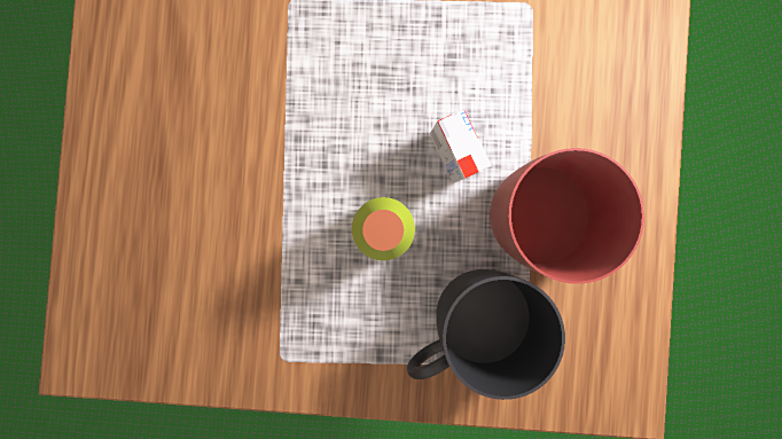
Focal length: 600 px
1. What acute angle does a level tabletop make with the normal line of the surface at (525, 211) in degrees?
around 90 degrees
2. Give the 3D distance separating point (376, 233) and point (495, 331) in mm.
around 177 mm
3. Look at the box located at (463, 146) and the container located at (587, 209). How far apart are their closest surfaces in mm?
around 20 mm
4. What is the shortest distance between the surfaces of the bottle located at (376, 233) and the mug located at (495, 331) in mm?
around 51 mm
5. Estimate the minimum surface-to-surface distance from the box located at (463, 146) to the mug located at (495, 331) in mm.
around 78 mm
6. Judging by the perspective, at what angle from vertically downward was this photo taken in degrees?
around 1 degree
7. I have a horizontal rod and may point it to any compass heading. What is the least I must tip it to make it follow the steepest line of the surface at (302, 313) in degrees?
around 0 degrees
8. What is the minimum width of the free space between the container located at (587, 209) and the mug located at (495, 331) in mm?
around 9 mm
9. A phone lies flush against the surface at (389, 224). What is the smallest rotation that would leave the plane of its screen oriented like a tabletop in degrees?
around 0 degrees
